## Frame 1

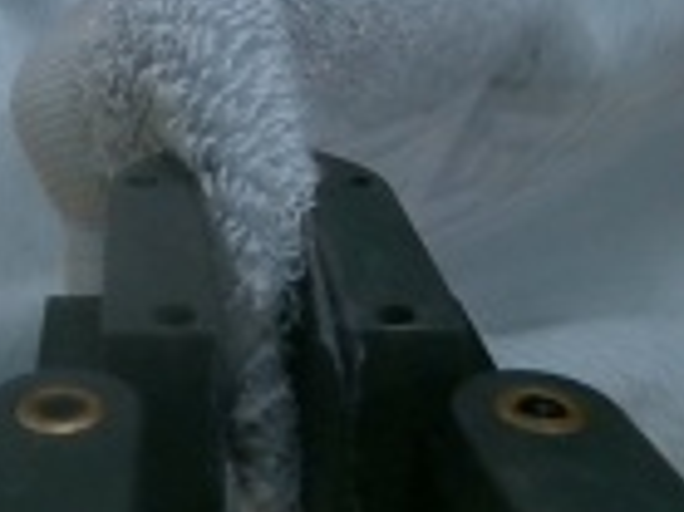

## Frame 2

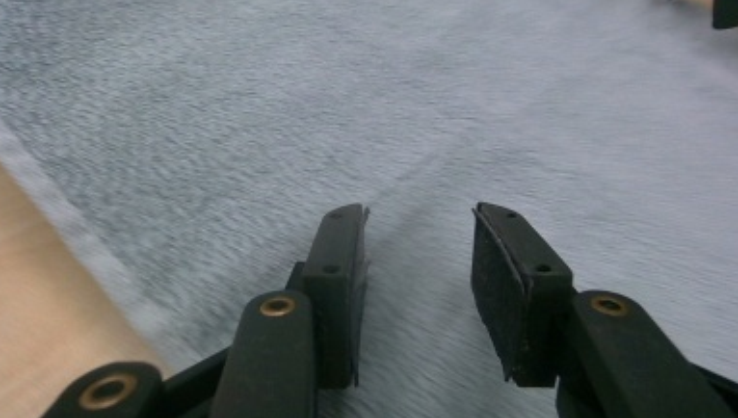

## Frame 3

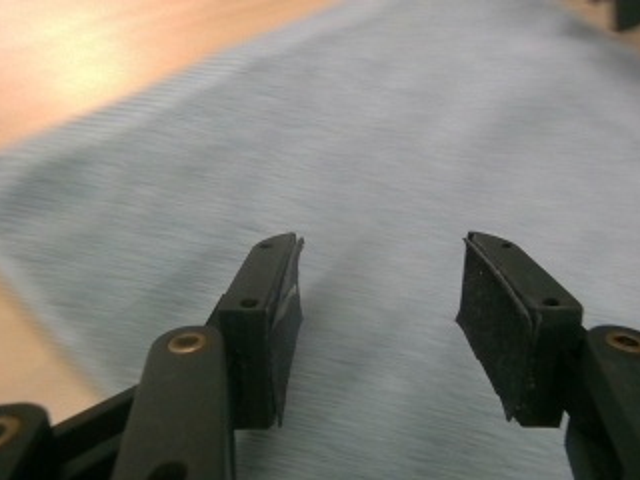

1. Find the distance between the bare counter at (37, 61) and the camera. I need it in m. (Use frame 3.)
about 0.186 meters
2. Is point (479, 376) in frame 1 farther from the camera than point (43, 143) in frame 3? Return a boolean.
false
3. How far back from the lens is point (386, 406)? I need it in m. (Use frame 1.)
about 0.081 meters
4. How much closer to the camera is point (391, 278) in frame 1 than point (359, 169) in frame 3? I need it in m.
0.098 meters
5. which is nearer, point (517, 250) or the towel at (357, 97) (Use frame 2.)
point (517, 250)
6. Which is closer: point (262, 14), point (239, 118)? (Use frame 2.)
point (239, 118)
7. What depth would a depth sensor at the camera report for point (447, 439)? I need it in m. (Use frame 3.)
about 0.131 meters
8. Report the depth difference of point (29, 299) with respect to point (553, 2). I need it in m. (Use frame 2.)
about -0.142 meters
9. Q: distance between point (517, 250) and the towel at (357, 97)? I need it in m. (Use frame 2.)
about 0.115 meters
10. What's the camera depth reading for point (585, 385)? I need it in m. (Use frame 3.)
about 0.066 meters
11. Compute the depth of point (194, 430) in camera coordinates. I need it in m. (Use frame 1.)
about 0.079 meters
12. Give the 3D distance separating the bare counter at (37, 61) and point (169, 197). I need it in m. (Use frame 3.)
about 0.090 meters
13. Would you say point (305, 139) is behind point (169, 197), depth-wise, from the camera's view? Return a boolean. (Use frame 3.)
true
